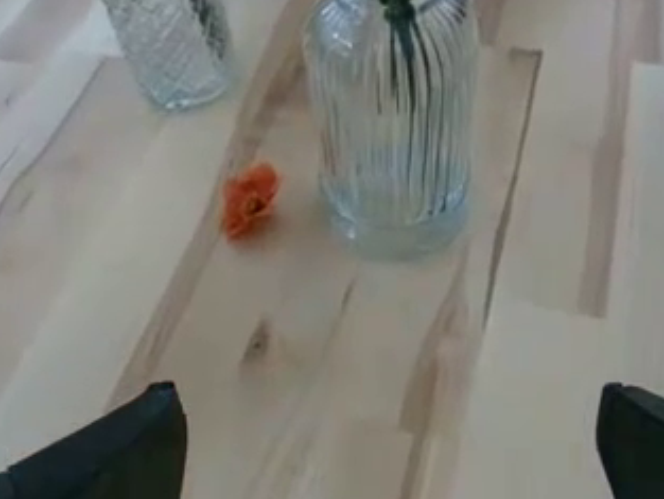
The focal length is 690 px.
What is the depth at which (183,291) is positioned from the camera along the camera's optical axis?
28.7 centimetres

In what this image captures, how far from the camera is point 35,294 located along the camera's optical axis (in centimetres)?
29.3

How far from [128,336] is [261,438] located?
0.240ft

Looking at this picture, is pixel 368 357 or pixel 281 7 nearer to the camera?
pixel 368 357

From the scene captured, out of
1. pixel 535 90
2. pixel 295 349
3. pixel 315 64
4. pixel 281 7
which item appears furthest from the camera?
pixel 281 7

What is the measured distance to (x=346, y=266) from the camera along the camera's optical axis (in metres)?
0.288

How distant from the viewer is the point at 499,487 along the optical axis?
0.227 metres

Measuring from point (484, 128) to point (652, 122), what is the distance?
0.077m

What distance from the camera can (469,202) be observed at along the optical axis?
0.984 feet

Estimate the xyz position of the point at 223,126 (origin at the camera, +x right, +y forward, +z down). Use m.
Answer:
(-0.054, 0.346, -0.061)

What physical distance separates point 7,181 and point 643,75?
315 mm

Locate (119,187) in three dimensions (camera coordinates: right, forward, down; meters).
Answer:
(-0.100, 0.327, -0.029)

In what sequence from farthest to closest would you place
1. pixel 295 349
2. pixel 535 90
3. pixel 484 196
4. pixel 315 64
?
pixel 535 90, pixel 484 196, pixel 295 349, pixel 315 64

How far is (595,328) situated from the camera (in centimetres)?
26.0

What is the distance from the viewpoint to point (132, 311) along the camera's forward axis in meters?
0.284

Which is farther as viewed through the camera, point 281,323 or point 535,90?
point 535,90

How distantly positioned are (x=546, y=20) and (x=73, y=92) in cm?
25.5

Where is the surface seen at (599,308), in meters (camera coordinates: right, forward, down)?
(0.104, 0.265, 0.023)

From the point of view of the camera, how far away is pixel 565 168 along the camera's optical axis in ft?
1.015

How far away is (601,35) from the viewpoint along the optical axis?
1.186 ft

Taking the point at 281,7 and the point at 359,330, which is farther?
the point at 281,7

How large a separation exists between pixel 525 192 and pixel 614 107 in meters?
0.071

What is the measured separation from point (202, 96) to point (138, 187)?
62 millimetres
